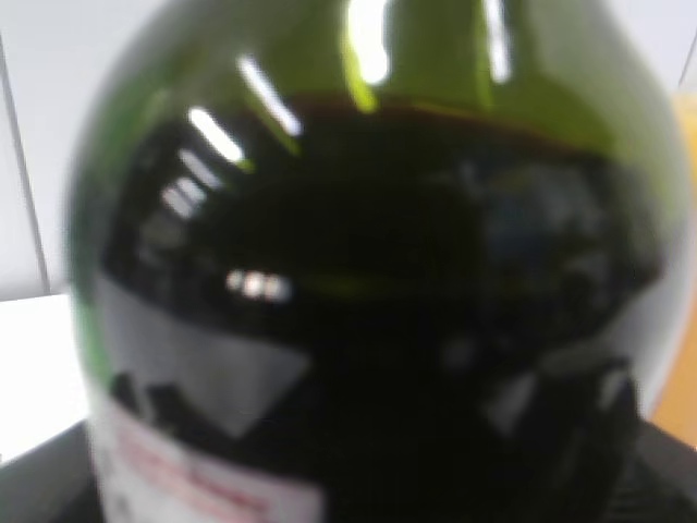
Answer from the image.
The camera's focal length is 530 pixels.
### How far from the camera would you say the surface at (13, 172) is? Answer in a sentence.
It's roughly 25.1 cm from the lens.

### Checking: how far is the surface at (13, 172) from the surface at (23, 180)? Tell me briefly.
Around 0.5 cm.

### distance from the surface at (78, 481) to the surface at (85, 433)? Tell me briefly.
Around 1.4 cm, point to point.

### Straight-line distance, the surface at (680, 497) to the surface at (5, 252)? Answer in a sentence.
I'd say 28.8 cm.

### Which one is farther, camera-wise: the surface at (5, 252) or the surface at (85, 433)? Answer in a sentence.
It's the surface at (5, 252).

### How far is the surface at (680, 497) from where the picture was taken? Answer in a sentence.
I'd say 6.7 cm.

